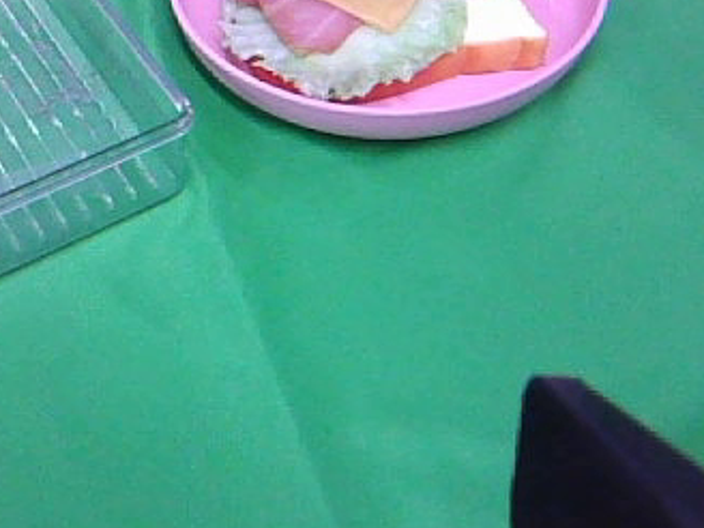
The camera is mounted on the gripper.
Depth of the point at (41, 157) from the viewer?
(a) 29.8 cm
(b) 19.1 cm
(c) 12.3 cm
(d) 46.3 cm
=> d
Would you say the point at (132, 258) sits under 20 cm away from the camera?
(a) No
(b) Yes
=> a
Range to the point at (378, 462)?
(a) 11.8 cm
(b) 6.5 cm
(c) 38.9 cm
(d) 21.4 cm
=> c
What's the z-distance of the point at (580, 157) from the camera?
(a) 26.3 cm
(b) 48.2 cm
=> b
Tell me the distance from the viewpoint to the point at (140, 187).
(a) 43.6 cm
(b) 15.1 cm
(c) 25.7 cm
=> a
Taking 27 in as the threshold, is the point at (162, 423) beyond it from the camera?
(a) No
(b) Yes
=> a
